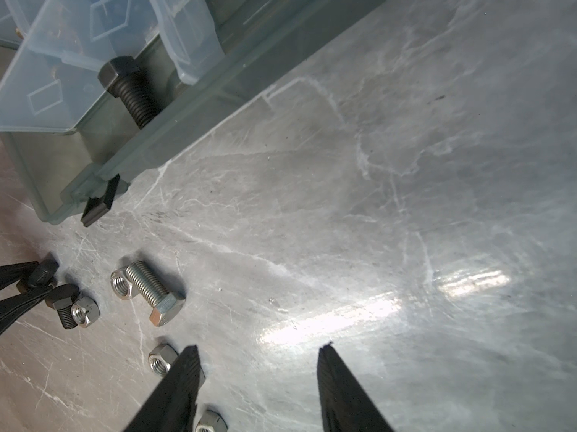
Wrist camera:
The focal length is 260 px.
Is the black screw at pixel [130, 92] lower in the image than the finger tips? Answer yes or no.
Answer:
No
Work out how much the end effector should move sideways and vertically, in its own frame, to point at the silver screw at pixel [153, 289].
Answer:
Left: 8.3 centimetres, then down: 4.9 centimetres
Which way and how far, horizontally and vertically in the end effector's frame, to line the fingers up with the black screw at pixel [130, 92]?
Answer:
Left: 8.1 centimetres, then up: 8.0 centimetres
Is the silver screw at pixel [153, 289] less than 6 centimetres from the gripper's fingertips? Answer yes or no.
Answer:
No
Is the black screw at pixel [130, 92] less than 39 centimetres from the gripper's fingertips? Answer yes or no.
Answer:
Yes
